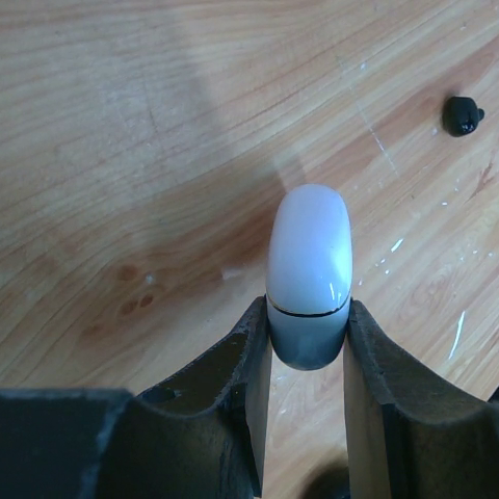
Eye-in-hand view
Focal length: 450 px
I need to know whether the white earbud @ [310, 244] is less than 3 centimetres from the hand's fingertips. No.
